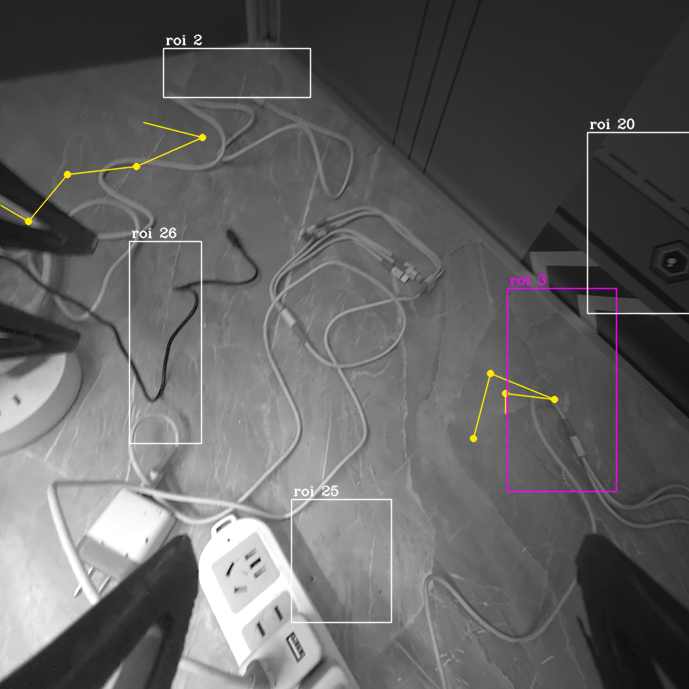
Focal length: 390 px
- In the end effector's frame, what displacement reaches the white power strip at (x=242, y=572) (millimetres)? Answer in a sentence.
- Your fingertips get to the white power strip at (x=242, y=572) if you move the hand 100 mm left, 162 mm down and 104 mm forward.
